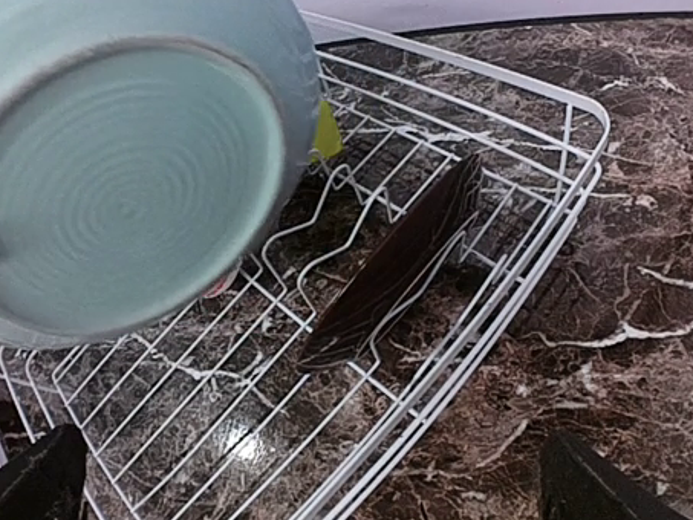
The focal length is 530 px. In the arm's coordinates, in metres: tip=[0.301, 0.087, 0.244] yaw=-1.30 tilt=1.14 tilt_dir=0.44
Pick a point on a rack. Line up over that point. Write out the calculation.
Rack: at (230, 458)
Where the gripper would land: (455, 514)
Error right in the picture ≈ -0.155 m
Error up in the picture ≈ 0.049 m
Picture right, in the arm's axes = (cos(yaw), sin(yaw)) = (cos(-1.30), sin(-1.30)) = (0.267, -0.964)
Picture up, in the arm's axes = (-sin(yaw), cos(yaw)) = (0.964, 0.267)
Move = error right × picture right + error up × picture up = -0.155 × (0.267, -0.964) + 0.049 × (0.964, 0.267) = (0.006, 0.163) m
New position = tip + move = (0.301, 0.087) + (0.006, 0.163) = (0.307, 0.250) m
Distance to move = √(0.006² + 0.163²) = 0.163 m
Lined up before the move (within 0.02 m)? 0.163 ≥ 0.02, so no
